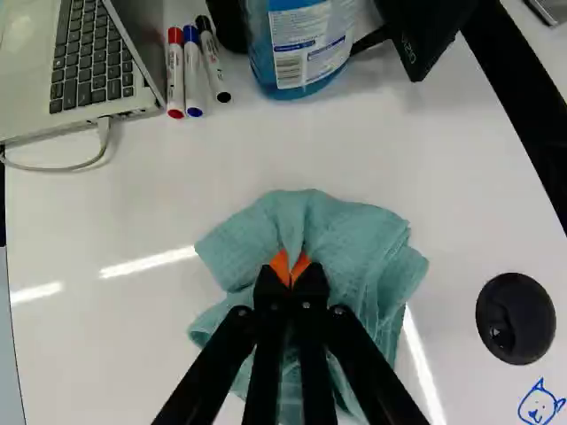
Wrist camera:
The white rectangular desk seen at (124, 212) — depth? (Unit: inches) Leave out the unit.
9.0

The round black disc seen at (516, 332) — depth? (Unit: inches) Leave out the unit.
8.1

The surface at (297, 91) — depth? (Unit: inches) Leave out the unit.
9.4

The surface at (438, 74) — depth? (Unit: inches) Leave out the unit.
10.3

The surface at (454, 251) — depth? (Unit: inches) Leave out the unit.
8.7

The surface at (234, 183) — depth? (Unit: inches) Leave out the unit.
9.2

